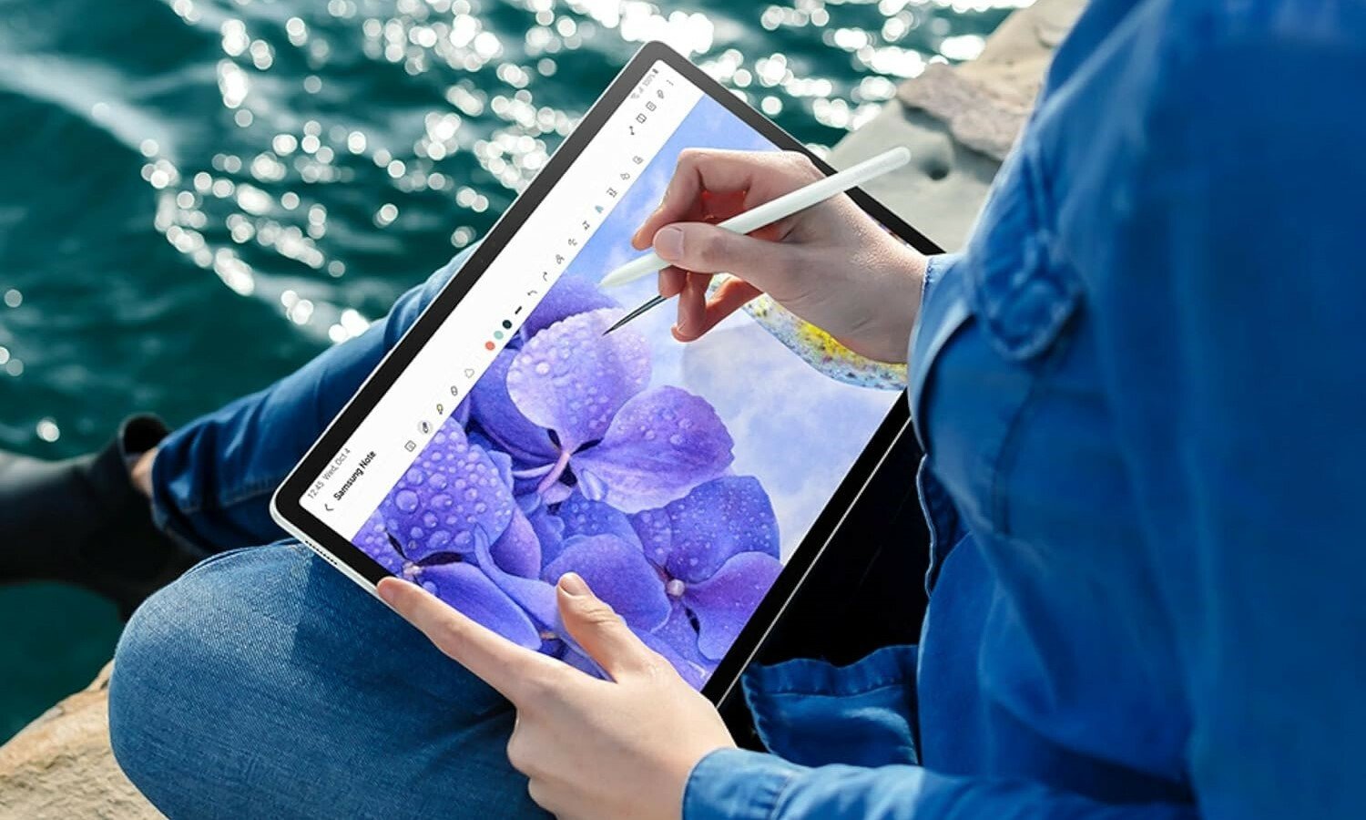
Prompt: What's the camera's distance to the white stylus @ (776, 208)? Answer in cm.
Response: 86.4 centimeters.

Prompt: I'm about to grab the tablet @ (606, 415). How wide is it? Answer in cm.
Response: 20.3 centimeters.

Prompt: What is the length of the white stylus @ (776, 208) at its widest or tallest, whichever is longer? Answer in cm.
Response: 14.6 centimeters.

Prompt: I need the width of the white stylus @ (776, 208). Answer in cm.
Response: 0.8 centimeters.

